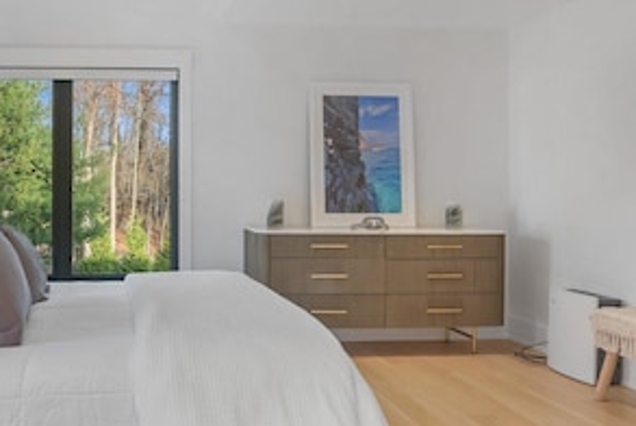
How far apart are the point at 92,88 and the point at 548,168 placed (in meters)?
3.09

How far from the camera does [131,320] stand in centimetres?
212

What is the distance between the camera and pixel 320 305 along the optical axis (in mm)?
4385

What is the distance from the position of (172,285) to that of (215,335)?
0.82 meters

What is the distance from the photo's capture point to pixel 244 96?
469cm

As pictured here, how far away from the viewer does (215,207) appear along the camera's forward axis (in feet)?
15.3

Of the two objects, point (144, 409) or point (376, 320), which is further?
point (376, 320)

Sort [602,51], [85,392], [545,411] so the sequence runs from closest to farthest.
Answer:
[85,392] < [545,411] < [602,51]

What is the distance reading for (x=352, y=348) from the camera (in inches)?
182

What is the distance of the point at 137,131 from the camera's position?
15.1ft

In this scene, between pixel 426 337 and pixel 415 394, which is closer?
pixel 415 394

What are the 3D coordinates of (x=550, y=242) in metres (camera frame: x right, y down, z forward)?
(1.45, 0.19, 4.81)

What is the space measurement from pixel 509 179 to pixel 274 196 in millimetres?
1703

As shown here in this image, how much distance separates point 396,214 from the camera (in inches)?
194

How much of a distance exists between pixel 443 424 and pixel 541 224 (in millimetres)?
2095

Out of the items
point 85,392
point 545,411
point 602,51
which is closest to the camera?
point 85,392

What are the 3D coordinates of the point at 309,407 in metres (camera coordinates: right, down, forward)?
(-0.03, 0.48, 1.69)

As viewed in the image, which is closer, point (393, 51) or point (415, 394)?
point (415, 394)

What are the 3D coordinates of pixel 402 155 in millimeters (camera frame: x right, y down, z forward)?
(553, -406, 4954)

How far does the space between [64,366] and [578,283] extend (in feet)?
11.9

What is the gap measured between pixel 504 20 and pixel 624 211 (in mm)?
1571

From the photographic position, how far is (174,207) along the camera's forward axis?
15.2 ft

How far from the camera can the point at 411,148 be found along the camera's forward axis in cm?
497
